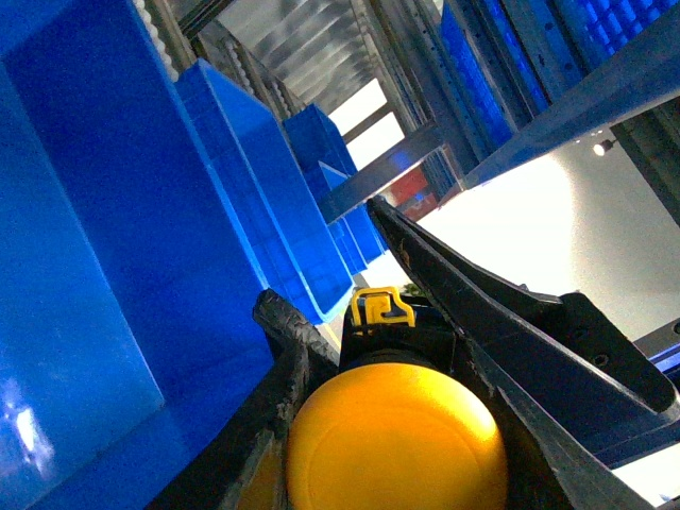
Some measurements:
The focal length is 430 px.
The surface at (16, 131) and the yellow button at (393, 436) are 0.527 m apart.
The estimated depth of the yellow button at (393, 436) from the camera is 0.068 m.
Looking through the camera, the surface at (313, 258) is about 0.895 m away.
